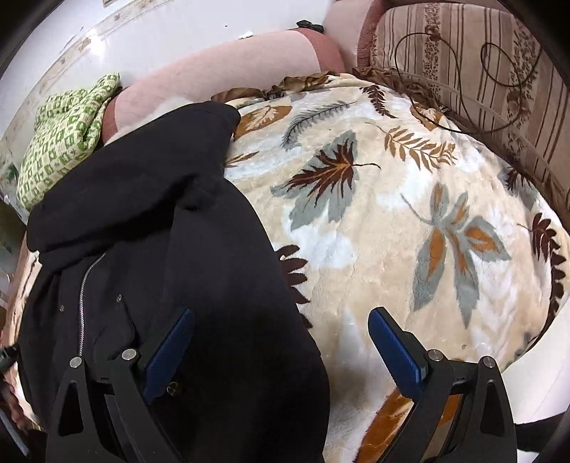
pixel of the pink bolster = (221, 74)
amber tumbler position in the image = No amber tumbler in view.
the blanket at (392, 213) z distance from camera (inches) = 7.9
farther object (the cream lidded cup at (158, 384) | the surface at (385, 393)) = No cream lidded cup in view.
